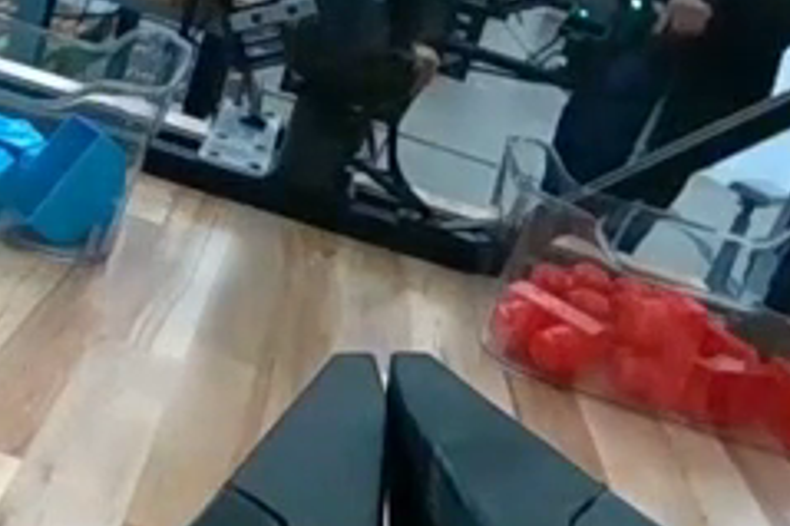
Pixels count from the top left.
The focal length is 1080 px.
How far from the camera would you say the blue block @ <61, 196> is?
about 58.8 cm
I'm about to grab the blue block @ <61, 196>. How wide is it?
about 6.7 cm
